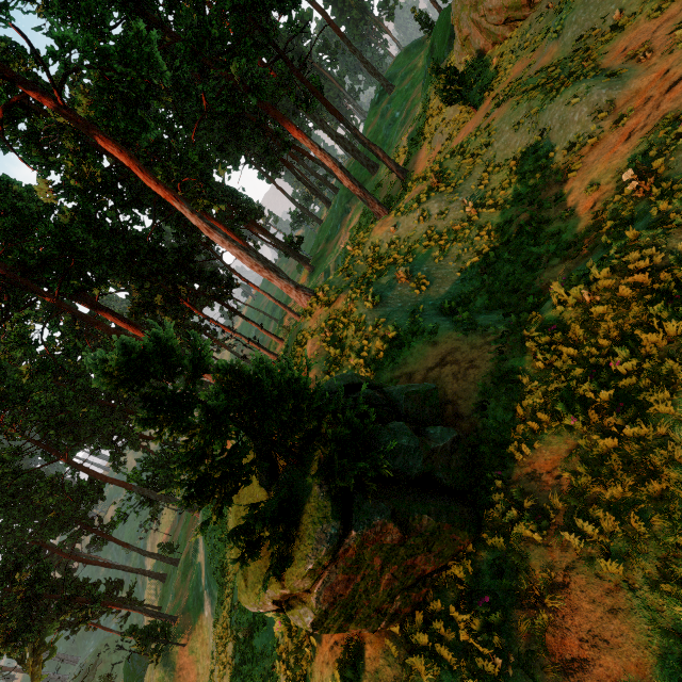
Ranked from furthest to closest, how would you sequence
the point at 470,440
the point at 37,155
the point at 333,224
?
the point at 333,224
the point at 37,155
the point at 470,440

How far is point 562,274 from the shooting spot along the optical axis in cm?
951

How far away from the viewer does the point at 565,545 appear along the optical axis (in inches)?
202

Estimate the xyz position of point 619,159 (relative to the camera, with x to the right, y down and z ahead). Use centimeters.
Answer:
(803, -524, 983)

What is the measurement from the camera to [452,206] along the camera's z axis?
1521 cm

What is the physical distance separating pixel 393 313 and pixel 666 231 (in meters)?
7.77

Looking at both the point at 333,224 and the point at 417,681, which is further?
the point at 333,224

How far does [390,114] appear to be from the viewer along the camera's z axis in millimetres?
44344

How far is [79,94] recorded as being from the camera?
18.8 m

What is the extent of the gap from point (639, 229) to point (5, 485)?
216ft

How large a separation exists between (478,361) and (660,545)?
4897mm

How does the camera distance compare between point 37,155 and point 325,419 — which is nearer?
point 325,419

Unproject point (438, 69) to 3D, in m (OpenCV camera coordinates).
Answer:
(5.15, -14.32, 18.00)

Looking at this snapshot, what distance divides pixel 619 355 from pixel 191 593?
47791 millimetres

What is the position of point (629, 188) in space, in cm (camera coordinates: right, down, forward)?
(683, -362, 808)

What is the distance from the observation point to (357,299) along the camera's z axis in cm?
1414

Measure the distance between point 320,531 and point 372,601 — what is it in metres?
1.69

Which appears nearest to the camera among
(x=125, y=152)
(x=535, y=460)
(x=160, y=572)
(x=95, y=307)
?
(x=535, y=460)

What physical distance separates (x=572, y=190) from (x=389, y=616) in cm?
1270

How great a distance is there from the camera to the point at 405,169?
85.4ft

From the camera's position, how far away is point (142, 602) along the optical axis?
175 ft

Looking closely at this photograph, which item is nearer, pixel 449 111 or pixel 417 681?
pixel 417 681

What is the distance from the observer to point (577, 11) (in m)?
13.7
